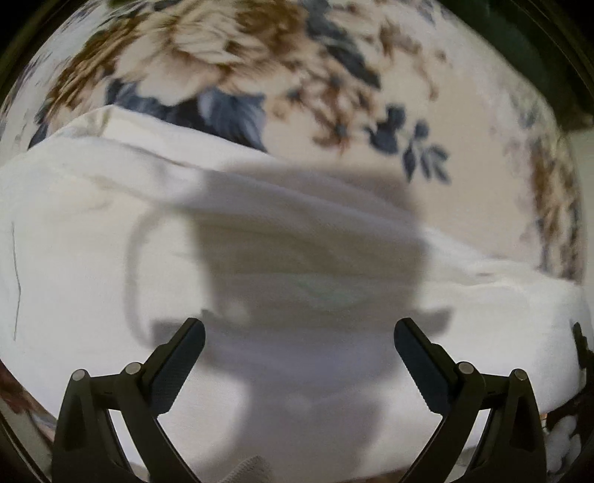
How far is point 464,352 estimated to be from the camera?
0.128 metres

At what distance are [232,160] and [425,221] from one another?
4.40 inches

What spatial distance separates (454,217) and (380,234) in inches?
2.21

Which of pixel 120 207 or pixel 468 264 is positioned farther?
pixel 468 264

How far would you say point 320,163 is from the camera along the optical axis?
11.4 cm

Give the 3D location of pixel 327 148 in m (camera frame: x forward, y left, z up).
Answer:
(0.114, -0.016, 0.050)

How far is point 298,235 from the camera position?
114 mm

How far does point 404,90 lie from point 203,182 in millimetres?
139

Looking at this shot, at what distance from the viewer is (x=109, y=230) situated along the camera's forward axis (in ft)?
0.316

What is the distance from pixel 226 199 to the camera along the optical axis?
0.104 m

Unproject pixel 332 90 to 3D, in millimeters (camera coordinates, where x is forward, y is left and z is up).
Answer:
(112, -21, 90)

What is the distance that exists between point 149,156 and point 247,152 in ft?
0.186

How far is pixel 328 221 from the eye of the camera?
11.1cm

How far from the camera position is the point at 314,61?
0.112m

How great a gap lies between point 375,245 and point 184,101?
14.0 cm

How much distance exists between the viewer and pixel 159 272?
0.108 meters

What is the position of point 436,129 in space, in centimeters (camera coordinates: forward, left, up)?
(11.7, -9.2, 7.6)

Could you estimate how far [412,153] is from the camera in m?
0.119

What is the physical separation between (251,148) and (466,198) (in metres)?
0.136
